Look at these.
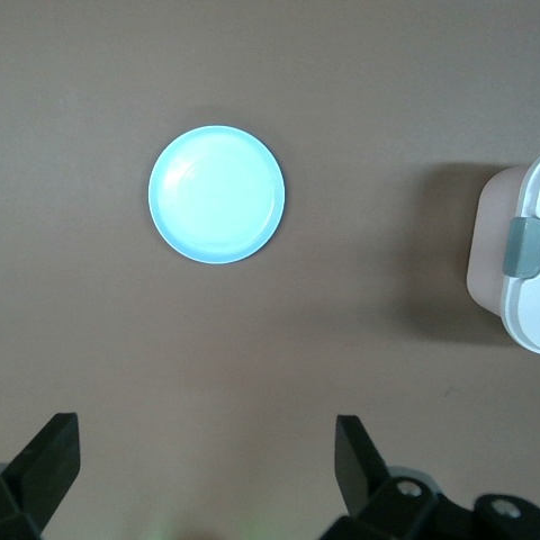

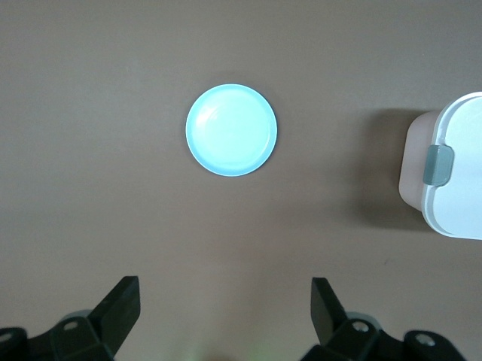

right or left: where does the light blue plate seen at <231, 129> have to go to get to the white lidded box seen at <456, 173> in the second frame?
Right
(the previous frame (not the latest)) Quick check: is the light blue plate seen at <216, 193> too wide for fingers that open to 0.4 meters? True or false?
False
